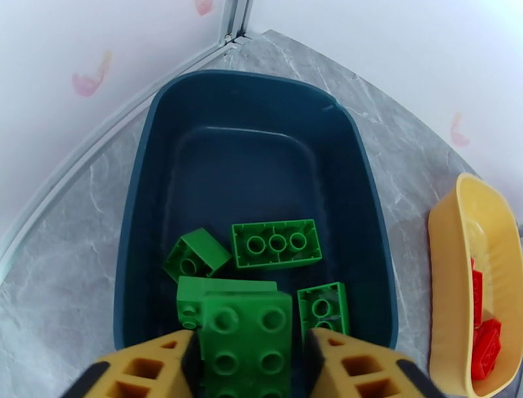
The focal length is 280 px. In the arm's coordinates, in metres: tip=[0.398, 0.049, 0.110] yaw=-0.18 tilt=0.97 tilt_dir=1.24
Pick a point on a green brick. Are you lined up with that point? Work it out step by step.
Green brick: at (242, 327)
Spot straight below the gripper: (260, 340)
Offset right in the image ≈ -0.009 m
Offset up in the image ≈ 0.004 m
Image right, in the arm's axes = (cos(yaw), sin(yaw)) = (cos(-0.18), sin(-0.18)) = (0.984, -0.179)
Image up, in the arm's axes = (-sin(yaw), cos(yaw)) = (0.179, 0.984)
Move = offset right · image right + offset up · image up = -0.009 · (0.984, -0.179) + 0.004 · (0.179, 0.984) = (-0.008, 0.006) m
Target = tip + move = (0.398, 0.049) + (-0.008, 0.006) = (0.390, 0.055) m
Length of the move = √((-0.008)² + 0.006²) = 0.010 m
Lined up (within 0.02 m)? 0.010 < 0.02, so yes
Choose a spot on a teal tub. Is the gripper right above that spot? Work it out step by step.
Teal tub: at (262, 98)
Spot straight below the gripper: (260, 340)
Offset right in the image ≈ 0.019 m
Offset up in the image ≈ 0.193 m
Image right, in the arm's axes = (cos(yaw), sin(yaw)) = (cos(-0.18), sin(-0.18)) = (0.984, -0.179)
Image up, in the arm's axes = (-sin(yaw), cos(yaw)) = (0.179, 0.984)
Move = offset right · image right + offset up · image up = 0.019 · (0.984, -0.179) + 0.193 · (0.179, 0.984) = (0.053, 0.187) m
Target = tip + move = (0.398, 0.049) + (0.053, 0.187) = (0.451, 0.236) m
Length of the move = √(0.053² + 0.187²) = 0.194 m
Lined up (within 0.02 m)? 0.194 ≥ 0.02, so no
